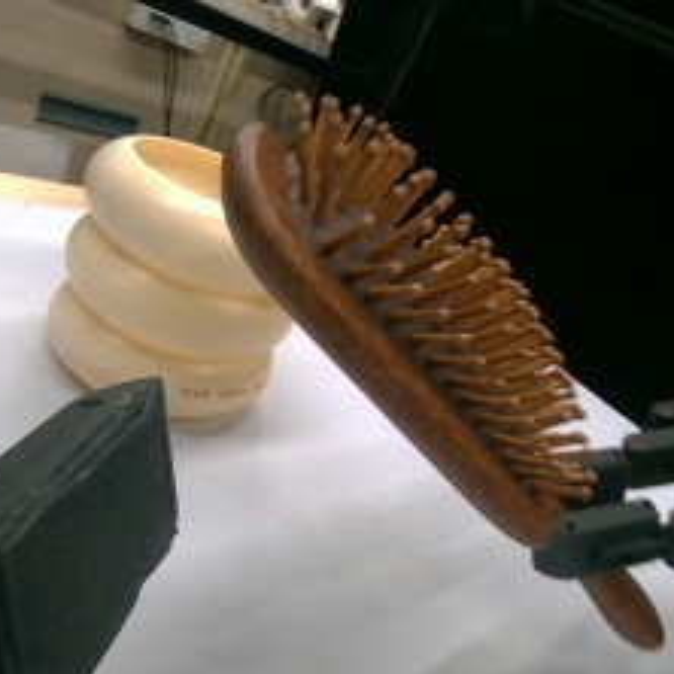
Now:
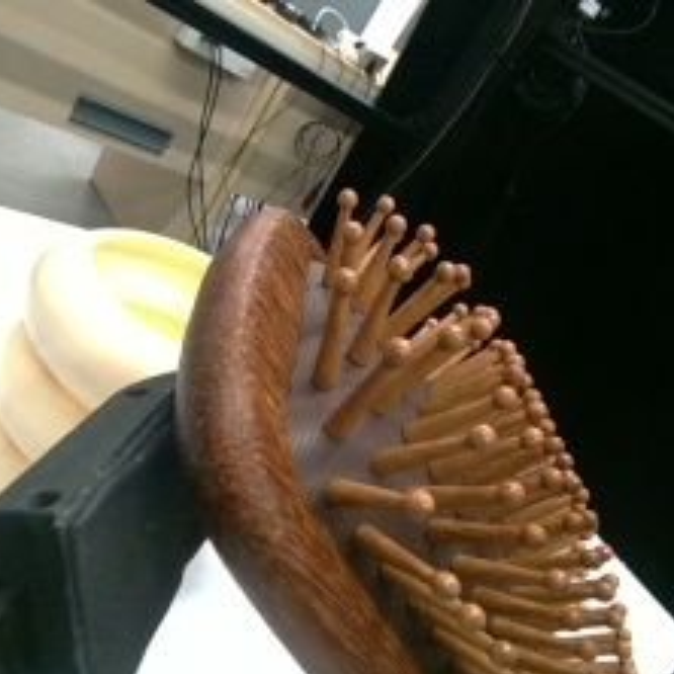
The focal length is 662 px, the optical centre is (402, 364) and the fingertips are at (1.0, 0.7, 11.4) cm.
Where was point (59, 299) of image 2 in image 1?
[115, 185]
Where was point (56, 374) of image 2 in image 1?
[126, 250]
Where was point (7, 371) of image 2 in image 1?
[80, 258]
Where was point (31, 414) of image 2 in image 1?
[110, 287]
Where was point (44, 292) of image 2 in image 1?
[99, 184]
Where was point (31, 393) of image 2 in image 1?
[107, 270]
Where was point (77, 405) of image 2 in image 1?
[151, 272]
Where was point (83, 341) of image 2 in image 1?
[146, 214]
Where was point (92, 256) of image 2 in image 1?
[134, 151]
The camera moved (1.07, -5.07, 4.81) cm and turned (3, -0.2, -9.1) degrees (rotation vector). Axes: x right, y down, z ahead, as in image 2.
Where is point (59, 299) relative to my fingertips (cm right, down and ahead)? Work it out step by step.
Match in image 1: (115, 185)
Lens distortion: small
With the camera's turn undone = (115, 185) rotated by (-3, 0.2, 9.1) degrees = (150, 180)
Disparity in y = 180 - 299 = -119 px
Pixels from centre = 180 - 364 = -184 px
Depth = (focal length × move down - pixels from centre × move ahead) / disparity = (662 × (-5.07) - (-184) × 4.81) / (-119) = (-3356.34 - (-885.04)) / (-119) = -2471.3 / (-119) = 20.8 cm
Right of the camera = (x - centre x) × depth / focal length = (59 - 402) × 20.8 / 662 = -10.8 cm
Down from the camera = (y - centre y) × depth / focal length = (299 - 364) × 20.8 / 662 = -2.0 cm
Offset = (right, down, depth) - fingertips = (-10.8, -2.0, 20.8) - (1.0, 0.7, 11.4) = (-11.8, -2.7, 9.4) cm
Between the fingers? no
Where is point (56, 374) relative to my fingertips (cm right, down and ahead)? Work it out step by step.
Match in image 1: (126, 250)
Lens distortion: small
With the camera's turn undone = (126, 250) rotated by (-3, 0.2, 9.1) degrees = (150, 244)
Disparity in y = 244 - 374 = -130 px
Pixels from centre = 244 - 364 = -120 px
Depth = (focal length × move down - pixels from centre × move ahead) / disparity = (662 × (-5.07) - (-120) × 4.81) / (-130) = (-3356.34 - (-577.2)) / (-130) = -2779.14 / (-130) = 21.4 cm
Right of the camera = (x - centre x) × depth / focal length = (56 - 402) × 21.4 / 662 = -11.2 cm
Down from the camera = (y - centre y) × depth / focal length = (374 - 364) × 21.4 / 662 = 0.3 cm
Offset = (right, down, depth) - fingertips = (-11.2, 0.3, 21.4) - (1.0, 0.7, 11.4) = (-12.2, -0.4, 10.0) cm
Between the fingers? no
